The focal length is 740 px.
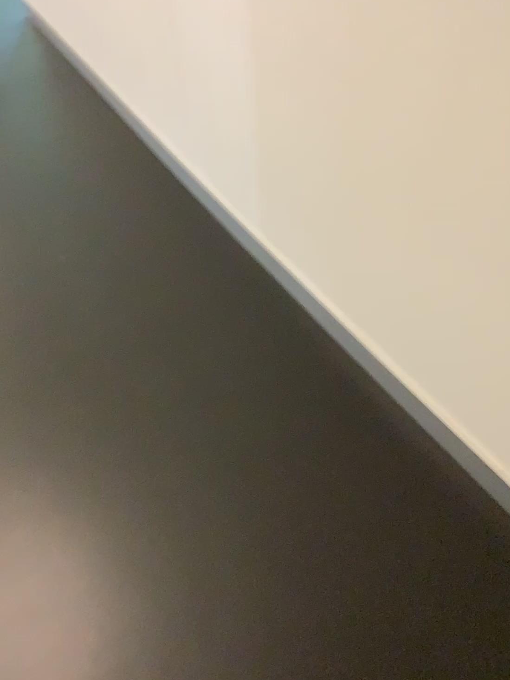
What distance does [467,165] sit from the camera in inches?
46.0

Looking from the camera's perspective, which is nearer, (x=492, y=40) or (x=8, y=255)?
(x=492, y=40)

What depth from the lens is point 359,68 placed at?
4.32ft

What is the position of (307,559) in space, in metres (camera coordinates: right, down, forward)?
(0.10, 0.43, 1.45)

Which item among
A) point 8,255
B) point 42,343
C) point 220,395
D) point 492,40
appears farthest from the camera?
point 8,255

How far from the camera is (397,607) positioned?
4.49ft

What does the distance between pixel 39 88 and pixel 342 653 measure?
99.9 inches

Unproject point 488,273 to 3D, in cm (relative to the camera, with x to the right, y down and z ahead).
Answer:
(39, -11, 123)

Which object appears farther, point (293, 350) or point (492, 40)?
point (293, 350)

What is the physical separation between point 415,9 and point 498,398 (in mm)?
684

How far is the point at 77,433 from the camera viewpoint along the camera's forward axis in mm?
1719

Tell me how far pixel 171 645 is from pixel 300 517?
0.35 metres

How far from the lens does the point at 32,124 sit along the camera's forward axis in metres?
2.79

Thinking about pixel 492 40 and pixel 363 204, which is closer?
pixel 492 40

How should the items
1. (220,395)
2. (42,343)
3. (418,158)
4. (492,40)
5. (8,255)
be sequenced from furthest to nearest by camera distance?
(8,255) > (42,343) > (220,395) > (418,158) > (492,40)

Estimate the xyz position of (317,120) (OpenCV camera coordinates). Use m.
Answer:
(0.13, -0.45, 1.52)

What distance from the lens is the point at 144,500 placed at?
158cm

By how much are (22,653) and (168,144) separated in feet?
5.47

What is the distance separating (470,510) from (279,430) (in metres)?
0.44

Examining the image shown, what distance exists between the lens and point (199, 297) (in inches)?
79.3

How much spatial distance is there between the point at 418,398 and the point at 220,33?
976mm

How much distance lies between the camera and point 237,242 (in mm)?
2169

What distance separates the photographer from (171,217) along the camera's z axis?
229 centimetres
